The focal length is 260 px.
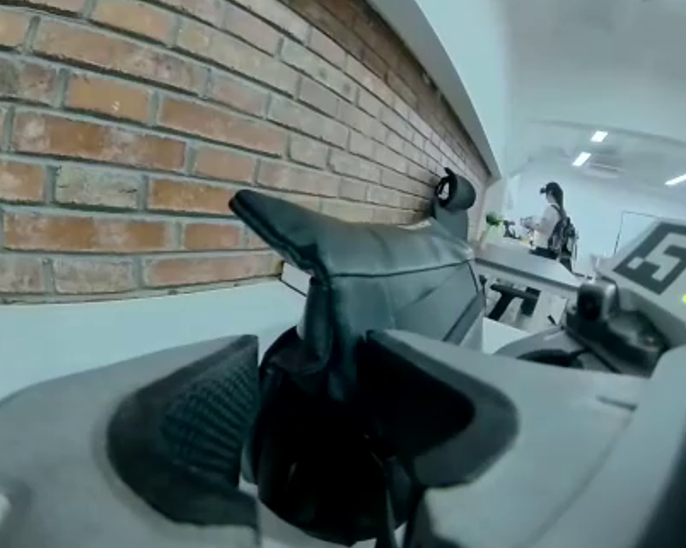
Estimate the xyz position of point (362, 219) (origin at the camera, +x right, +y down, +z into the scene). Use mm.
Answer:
(57, -153, 718)

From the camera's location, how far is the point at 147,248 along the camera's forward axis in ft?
1.011

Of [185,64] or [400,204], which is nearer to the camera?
[185,64]

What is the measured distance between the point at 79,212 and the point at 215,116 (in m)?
0.235

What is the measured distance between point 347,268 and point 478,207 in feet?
8.342

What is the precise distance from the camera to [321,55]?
1.314 feet

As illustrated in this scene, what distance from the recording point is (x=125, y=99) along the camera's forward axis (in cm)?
20.3

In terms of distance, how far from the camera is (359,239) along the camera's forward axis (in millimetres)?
121

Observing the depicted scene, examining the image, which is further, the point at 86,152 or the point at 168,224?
the point at 168,224

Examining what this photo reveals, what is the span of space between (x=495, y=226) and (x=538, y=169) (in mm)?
2071

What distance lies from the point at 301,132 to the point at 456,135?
111.2 centimetres

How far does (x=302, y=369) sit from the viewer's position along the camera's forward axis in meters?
0.105

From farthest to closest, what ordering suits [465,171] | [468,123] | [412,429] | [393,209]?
[465,171]
[468,123]
[393,209]
[412,429]

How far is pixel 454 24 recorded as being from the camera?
1.728 feet

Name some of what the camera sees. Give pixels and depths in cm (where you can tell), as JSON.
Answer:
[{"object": "bag", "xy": [367, 277], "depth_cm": 11.7}, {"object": "brick wall", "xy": [26, 120]}]

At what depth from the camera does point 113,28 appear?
0.474ft

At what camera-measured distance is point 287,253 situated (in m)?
0.103

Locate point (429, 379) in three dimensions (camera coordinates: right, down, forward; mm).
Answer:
(25, 31, 75)
